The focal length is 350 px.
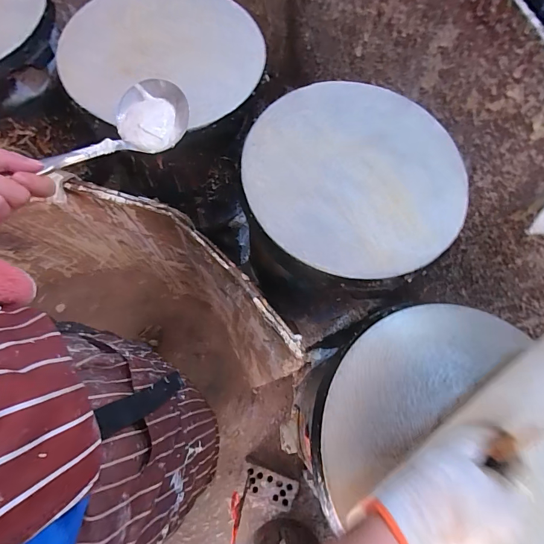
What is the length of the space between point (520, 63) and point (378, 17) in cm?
46.9

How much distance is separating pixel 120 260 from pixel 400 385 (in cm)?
110.0

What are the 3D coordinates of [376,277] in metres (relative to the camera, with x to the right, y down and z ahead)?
(0.161, 0.008, 0.537)

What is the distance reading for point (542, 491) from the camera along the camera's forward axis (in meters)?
0.462

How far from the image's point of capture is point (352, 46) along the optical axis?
3.461 ft

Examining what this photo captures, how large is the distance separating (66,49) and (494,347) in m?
0.920

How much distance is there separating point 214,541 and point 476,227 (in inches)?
48.57

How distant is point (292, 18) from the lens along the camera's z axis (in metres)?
1.186

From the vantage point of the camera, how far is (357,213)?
0.553m

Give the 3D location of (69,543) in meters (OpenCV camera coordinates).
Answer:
(-0.138, 0.185, 0.237)

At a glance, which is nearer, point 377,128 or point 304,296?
point 377,128

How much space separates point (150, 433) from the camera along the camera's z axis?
0.423m

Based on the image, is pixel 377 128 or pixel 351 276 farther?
pixel 377 128

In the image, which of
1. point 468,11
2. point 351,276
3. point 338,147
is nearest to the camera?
point 351,276

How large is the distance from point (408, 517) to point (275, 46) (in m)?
1.482

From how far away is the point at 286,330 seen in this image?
1.988ft

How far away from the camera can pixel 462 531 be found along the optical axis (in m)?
0.263

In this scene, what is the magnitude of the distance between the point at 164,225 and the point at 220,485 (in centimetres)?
96.7

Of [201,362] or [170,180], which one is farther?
[201,362]

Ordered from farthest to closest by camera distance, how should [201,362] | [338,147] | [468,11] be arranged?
[201,362], [468,11], [338,147]

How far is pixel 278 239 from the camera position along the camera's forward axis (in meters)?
0.544

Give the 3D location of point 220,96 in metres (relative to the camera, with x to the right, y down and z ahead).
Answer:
(-0.096, -0.328, 0.646)

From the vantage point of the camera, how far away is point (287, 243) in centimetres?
54.3
